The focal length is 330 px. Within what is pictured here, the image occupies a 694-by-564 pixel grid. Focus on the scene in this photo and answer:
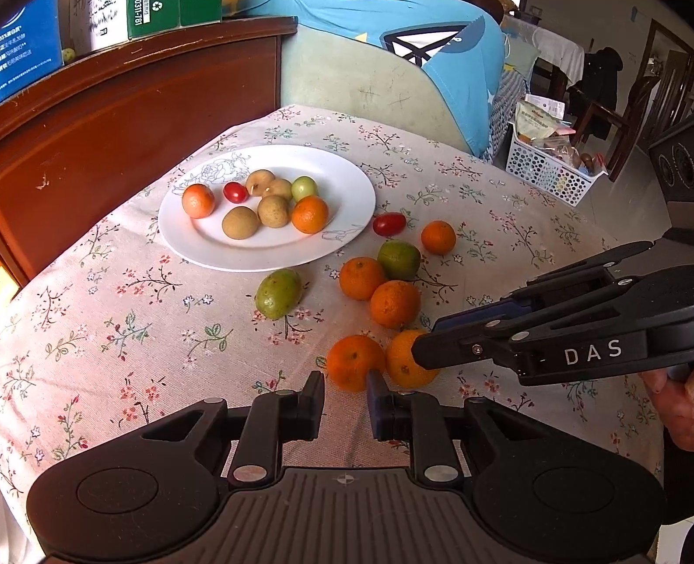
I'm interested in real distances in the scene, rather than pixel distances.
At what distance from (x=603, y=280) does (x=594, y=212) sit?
146.4 centimetres

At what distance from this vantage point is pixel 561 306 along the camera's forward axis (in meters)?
0.107

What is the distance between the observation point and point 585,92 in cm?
139.9

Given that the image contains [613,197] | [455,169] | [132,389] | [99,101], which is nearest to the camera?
[132,389]

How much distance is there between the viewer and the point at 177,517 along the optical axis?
1.50 inches

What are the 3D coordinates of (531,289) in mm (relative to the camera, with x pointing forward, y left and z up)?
(159, -101, -3)

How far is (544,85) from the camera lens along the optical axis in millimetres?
2351

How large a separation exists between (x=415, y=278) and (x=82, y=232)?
1.116 ft

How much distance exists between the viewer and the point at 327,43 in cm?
38.3

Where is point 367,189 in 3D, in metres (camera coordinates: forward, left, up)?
(0.305, -0.020, 0.089)

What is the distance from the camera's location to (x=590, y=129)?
1.740m

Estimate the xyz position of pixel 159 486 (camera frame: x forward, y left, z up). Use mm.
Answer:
(45, 36, -38)

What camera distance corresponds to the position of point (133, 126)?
26.7cm

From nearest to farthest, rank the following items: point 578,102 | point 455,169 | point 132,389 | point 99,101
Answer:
1. point 132,389
2. point 99,101
3. point 455,169
4. point 578,102

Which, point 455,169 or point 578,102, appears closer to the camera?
point 455,169

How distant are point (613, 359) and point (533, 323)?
1.58 inches

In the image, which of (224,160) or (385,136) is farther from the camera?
(385,136)

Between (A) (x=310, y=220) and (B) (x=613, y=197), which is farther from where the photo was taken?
(B) (x=613, y=197)

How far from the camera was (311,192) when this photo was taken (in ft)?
0.896

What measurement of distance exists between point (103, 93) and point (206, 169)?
15.0 cm

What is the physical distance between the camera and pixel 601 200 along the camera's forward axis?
1.283 meters

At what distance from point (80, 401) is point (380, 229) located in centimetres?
26.7

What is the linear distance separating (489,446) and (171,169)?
0.412 metres
